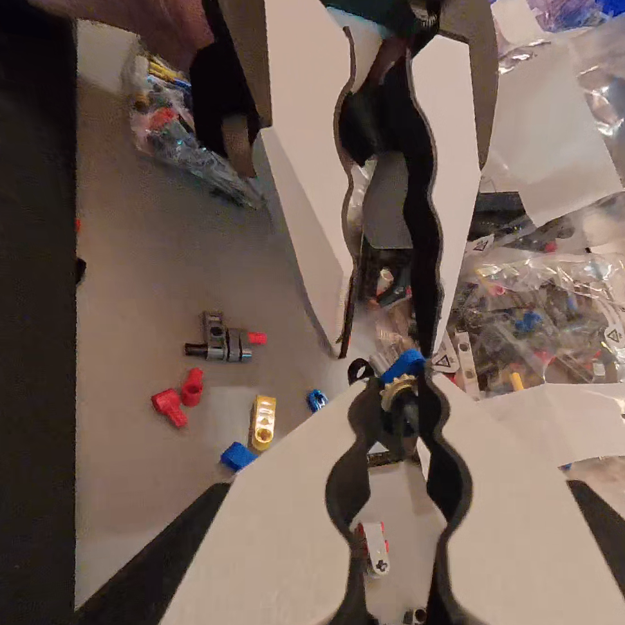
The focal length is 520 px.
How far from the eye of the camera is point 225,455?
200 millimetres

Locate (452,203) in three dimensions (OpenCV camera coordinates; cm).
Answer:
(4.8, -3.4, 17.8)

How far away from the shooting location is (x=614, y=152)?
22.7cm

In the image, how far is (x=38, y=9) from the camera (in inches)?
11.28

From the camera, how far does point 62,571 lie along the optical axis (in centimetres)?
15.8

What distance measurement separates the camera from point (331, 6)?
0.19 metres

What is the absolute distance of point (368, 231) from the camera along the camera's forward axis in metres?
0.23

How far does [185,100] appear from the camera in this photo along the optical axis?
0.32m

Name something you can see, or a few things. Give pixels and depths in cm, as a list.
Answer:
- small black lego assembly (404,381): 13.9 cm

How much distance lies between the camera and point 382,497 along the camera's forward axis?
21.3 centimetres
